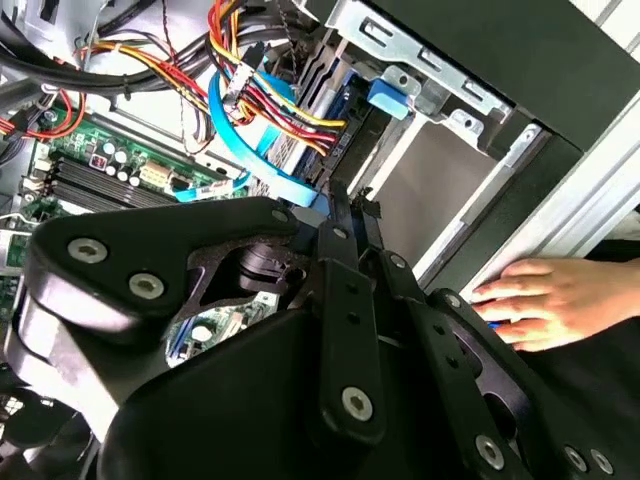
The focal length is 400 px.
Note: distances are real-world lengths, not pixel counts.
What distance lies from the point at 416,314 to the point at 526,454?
1.47 inches

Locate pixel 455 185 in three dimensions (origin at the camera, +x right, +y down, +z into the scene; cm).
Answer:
(7.5, -2.9, 21.7)

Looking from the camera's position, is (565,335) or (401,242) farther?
(565,335)

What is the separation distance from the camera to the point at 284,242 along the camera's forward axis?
109 mm

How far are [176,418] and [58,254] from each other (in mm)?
34

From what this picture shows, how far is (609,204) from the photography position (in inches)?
15.83

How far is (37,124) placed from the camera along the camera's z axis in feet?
0.931

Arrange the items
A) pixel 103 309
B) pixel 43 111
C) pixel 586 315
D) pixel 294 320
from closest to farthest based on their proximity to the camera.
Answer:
pixel 103 309 < pixel 294 320 < pixel 43 111 < pixel 586 315

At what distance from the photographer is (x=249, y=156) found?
0.493 ft

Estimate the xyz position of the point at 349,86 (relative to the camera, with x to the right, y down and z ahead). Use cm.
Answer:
(1.3, -6.5, 17.0)

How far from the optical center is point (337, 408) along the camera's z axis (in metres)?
0.062

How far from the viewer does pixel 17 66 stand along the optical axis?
18.7 centimetres

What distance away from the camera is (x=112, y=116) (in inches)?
11.78

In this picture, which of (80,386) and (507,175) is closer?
(80,386)

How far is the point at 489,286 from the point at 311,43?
31.5 centimetres

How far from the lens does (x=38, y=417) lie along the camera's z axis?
0.322 m

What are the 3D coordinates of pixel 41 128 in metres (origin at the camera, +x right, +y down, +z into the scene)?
(-0.204, -0.081, 0.288)

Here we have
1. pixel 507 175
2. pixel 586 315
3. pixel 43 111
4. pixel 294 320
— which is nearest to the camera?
pixel 294 320

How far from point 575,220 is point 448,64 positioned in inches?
13.51

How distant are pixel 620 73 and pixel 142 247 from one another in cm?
18.2

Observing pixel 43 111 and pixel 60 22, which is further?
pixel 43 111

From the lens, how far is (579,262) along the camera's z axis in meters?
0.423
